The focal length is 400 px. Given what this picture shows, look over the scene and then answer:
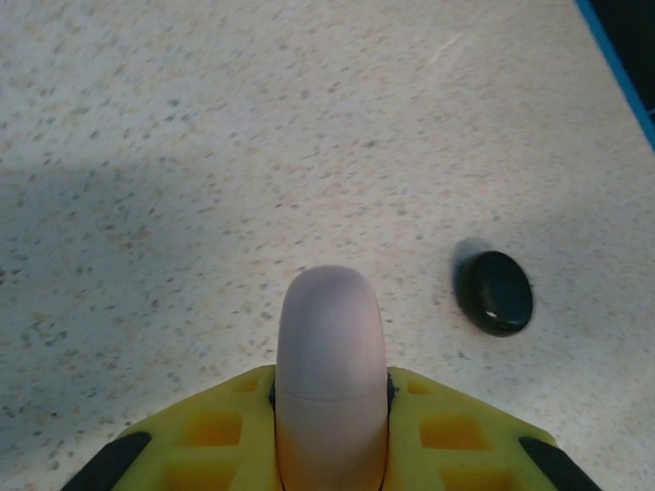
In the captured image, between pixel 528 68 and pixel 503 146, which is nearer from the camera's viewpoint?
pixel 503 146

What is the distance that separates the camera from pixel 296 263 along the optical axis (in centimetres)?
18.6

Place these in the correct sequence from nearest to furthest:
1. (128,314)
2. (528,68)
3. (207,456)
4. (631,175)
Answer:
(207,456) < (128,314) < (528,68) < (631,175)

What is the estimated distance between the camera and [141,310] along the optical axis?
0.149 meters

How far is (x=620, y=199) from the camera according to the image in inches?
14.34

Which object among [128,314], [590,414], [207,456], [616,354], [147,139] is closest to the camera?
[207,456]

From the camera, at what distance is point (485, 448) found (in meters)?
0.064

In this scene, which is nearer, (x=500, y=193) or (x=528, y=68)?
(x=500, y=193)

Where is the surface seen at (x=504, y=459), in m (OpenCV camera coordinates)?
(0.027, 0.033, 0.060)

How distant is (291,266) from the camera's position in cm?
18.4

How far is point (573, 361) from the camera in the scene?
25.9 cm

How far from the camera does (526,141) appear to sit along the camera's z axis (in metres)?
0.317

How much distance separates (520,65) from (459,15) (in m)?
0.074

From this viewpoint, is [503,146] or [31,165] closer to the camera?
[31,165]

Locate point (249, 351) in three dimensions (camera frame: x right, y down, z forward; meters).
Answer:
(-0.032, 0.044, 0.163)

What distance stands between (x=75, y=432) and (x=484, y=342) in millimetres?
198

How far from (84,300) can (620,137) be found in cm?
49.2

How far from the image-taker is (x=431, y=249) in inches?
9.03

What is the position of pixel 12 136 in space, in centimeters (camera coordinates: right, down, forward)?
(-11.7, -4.0, 14.7)

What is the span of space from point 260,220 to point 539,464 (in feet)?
0.482

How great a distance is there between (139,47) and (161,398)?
154 millimetres

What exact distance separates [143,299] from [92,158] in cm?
6.1

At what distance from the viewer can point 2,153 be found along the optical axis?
5.64 inches
